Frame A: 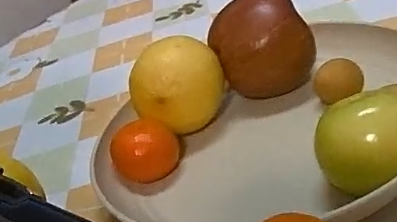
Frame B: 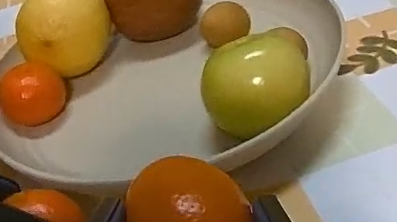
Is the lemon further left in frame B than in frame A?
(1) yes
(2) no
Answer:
(1) yes
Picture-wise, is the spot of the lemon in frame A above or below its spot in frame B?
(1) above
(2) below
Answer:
(2) below
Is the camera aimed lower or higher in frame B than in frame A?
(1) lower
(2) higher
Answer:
(1) lower
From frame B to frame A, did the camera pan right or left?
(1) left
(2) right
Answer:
(1) left
